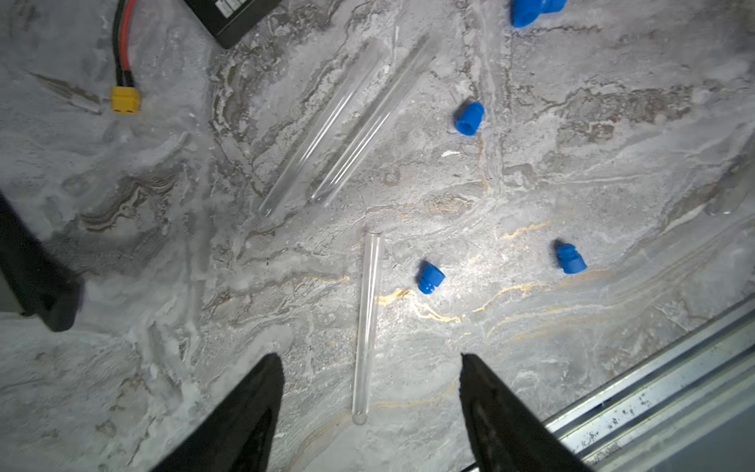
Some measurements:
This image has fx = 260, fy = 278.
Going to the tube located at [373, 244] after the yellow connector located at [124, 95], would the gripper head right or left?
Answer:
Right.
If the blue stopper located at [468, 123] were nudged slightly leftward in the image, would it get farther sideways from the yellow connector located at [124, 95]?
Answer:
No.
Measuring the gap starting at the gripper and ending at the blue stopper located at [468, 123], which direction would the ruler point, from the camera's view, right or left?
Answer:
Right.
